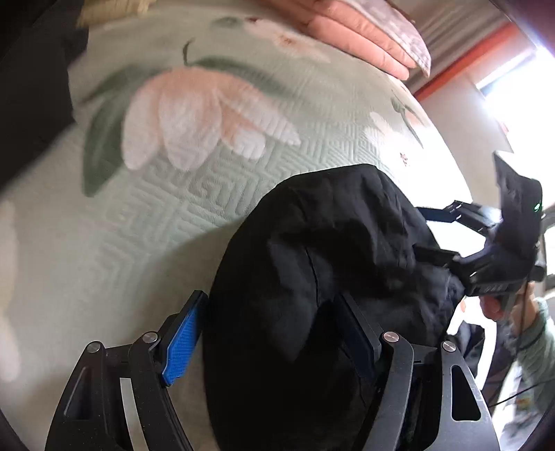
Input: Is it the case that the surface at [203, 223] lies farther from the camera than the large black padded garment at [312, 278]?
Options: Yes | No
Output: Yes
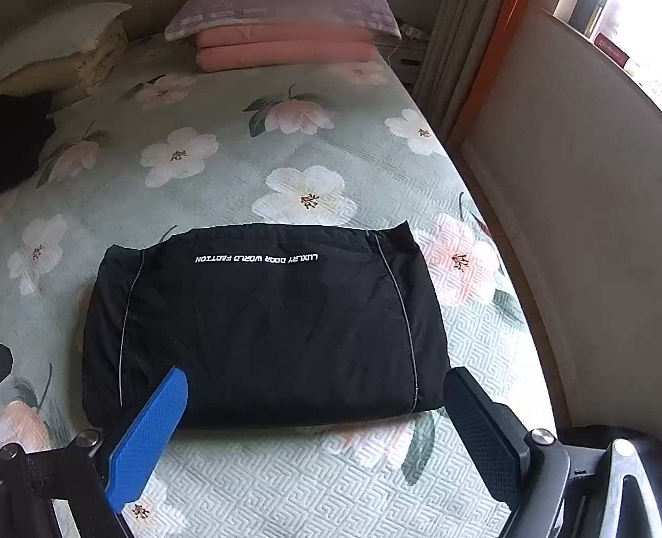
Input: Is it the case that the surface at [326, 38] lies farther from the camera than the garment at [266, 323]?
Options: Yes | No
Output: Yes
